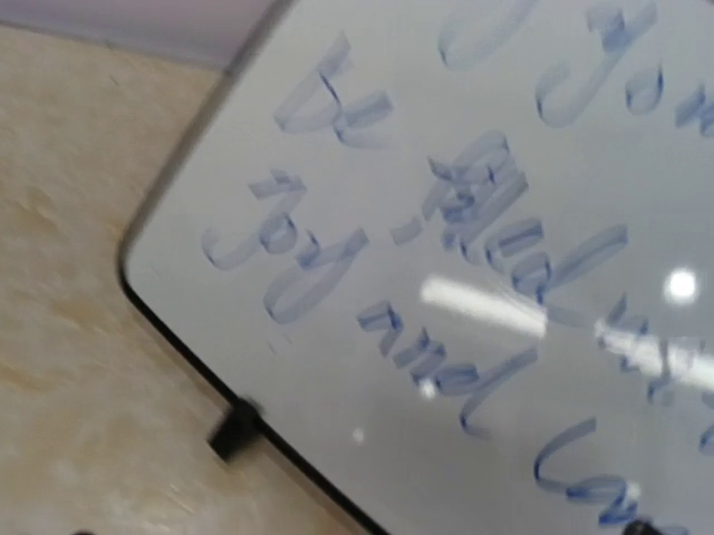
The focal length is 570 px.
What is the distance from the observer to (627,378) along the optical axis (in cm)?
22.0

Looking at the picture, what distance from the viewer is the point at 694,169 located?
0.215 m

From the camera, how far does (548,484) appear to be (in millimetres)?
228

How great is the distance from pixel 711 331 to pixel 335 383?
0.167m

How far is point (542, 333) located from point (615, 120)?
0.097m

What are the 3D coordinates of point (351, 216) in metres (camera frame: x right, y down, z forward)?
(0.000, -0.024, 0.269)

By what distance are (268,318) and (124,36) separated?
40.0 cm

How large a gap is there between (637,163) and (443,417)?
5.45 inches

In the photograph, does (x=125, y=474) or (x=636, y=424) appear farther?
(x=125, y=474)

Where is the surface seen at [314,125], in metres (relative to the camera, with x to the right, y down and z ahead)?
(-0.019, -0.071, 0.280)

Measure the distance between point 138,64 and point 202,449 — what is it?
370 mm

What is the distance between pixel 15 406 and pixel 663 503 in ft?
1.066

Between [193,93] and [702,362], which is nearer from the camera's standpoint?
[702,362]

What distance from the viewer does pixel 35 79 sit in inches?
18.03

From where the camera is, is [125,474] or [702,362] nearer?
[702,362]

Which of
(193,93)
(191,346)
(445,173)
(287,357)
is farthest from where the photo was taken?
(193,93)

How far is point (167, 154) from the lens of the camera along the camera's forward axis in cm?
42.3

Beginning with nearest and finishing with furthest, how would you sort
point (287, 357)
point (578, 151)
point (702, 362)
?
point (702, 362) → point (578, 151) → point (287, 357)

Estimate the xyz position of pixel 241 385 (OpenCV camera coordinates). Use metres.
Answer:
(-0.056, 0.060, 0.284)

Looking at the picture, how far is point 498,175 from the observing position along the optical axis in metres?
0.245

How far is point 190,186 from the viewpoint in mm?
305

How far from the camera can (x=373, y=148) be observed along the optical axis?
26.8 cm

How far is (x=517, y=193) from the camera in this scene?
24.2 cm
